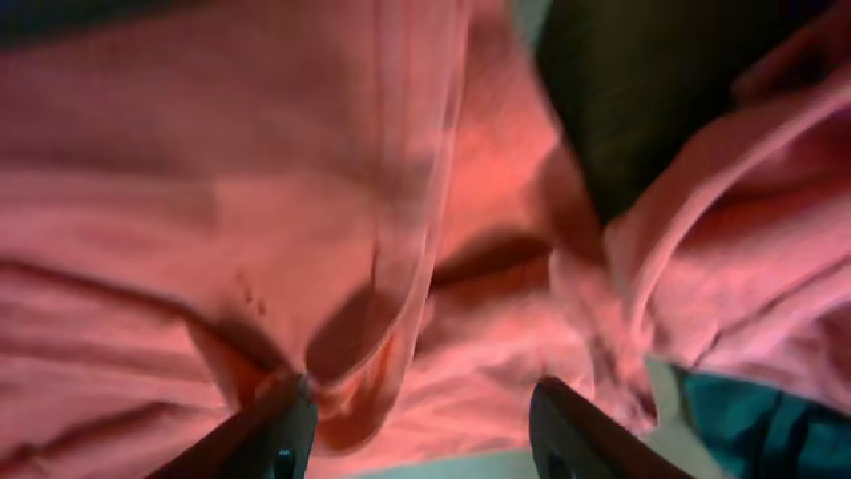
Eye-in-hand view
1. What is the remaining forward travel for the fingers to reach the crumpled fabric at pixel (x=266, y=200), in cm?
4.2 centimeters
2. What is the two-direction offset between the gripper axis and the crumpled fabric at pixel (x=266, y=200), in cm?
left by 4.3 centimeters and up by 3.1 centimeters
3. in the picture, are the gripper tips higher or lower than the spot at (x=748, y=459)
higher
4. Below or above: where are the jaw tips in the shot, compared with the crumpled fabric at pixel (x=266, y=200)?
below
